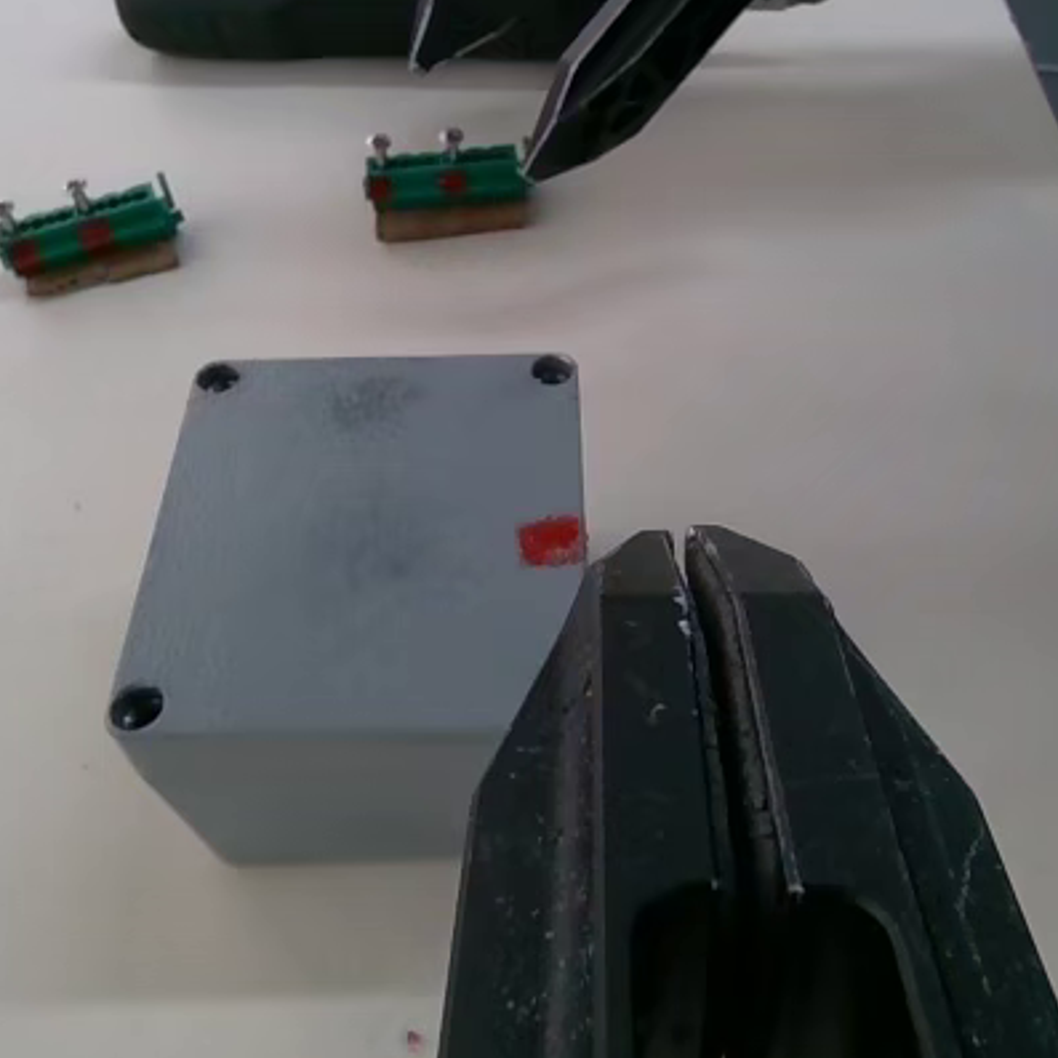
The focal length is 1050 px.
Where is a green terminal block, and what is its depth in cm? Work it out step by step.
Location: (107, 238)
Edge pixels: (79, 183), (99, 282)
Apparent size = √((99 - 79)² + (282 - 183)²) = 101 px
Physical size ≈ 2.7 cm
Distance = focal length · physical size / apparent size = 1050 · 2.7 / 101 = 28.1 cm
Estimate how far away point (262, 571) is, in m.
0.172
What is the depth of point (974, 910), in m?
0.058
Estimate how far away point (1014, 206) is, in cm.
32.6
